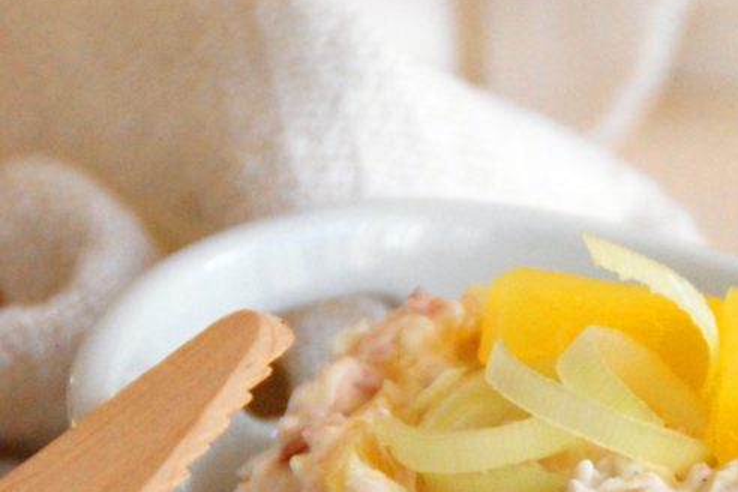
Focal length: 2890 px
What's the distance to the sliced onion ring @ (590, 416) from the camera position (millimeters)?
~364 millimeters
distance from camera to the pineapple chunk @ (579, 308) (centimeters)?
~39 centimeters
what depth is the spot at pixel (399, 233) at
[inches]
~17 inches
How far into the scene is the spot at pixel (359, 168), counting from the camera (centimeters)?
~47 centimeters
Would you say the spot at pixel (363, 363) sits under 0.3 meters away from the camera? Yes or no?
no
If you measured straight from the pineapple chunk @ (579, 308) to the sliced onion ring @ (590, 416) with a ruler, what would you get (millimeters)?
~27 millimeters
